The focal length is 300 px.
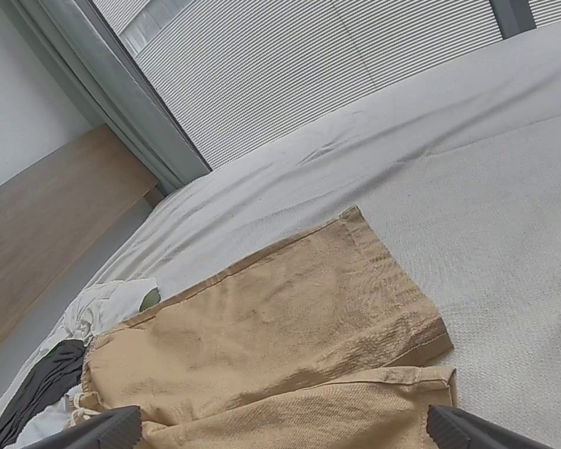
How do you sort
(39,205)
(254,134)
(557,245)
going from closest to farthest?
1. (557,245)
2. (39,205)
3. (254,134)

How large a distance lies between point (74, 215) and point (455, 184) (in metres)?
1.233

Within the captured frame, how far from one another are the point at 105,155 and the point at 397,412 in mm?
1462

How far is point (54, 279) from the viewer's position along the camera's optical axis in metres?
0.897

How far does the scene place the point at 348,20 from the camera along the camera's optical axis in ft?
3.199

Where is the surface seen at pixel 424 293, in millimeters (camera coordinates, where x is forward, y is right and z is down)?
(222, 113, 53)

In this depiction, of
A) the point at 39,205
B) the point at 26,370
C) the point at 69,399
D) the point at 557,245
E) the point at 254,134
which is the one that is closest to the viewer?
the point at 557,245

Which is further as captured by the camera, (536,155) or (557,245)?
(536,155)

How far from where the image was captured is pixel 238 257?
1.529 ft

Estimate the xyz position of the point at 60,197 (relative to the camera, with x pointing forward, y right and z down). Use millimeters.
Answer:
(1026, -847, -122)

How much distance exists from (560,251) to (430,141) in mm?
286

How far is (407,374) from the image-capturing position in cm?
15.9

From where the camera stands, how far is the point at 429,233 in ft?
0.902

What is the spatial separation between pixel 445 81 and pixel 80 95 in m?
1.456

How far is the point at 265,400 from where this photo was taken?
0.572 ft

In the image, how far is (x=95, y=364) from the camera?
12.05 inches

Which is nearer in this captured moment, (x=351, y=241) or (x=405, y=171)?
(x=351, y=241)

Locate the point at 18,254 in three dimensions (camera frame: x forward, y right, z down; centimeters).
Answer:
(82.6, -88.2, 8.1)

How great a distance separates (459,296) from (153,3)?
59.83 inches

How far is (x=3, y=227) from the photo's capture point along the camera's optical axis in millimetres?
816

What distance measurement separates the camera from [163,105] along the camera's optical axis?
1359 mm

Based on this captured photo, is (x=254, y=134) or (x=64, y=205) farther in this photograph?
(x=254, y=134)

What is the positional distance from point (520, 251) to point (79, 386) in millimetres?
564
